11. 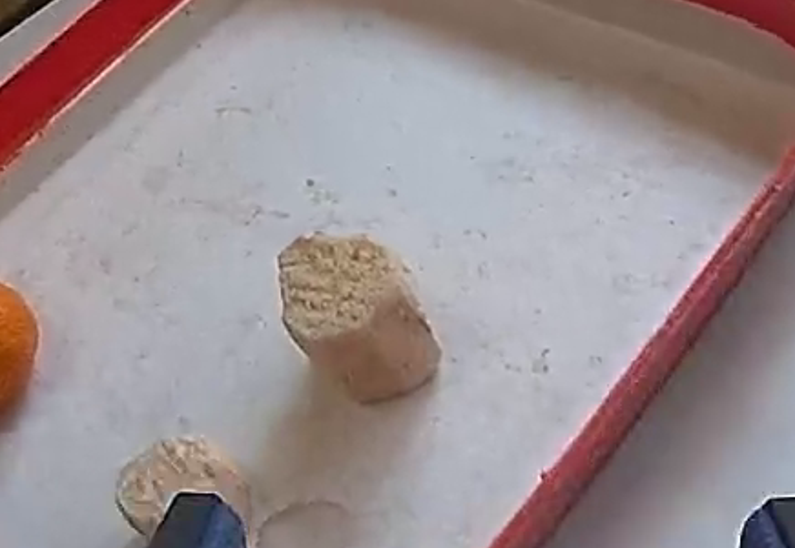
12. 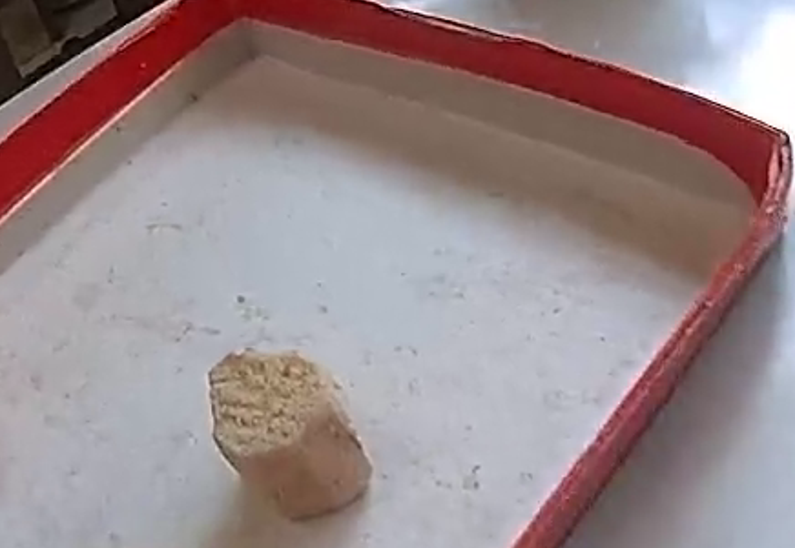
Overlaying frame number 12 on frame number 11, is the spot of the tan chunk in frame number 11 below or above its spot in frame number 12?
Above.
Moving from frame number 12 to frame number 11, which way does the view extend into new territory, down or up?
Down.
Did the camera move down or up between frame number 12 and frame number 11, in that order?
Down.
